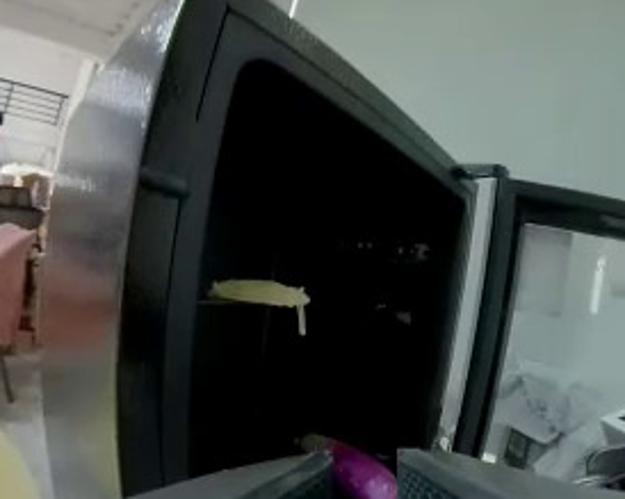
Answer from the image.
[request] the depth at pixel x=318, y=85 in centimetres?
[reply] Around 19.5 cm.
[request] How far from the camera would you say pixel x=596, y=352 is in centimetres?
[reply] Around 35.7 cm.
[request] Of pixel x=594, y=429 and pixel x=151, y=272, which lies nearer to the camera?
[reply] Pixel x=151, y=272.
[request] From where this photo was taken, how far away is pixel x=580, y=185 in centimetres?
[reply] Around 63.1 cm.
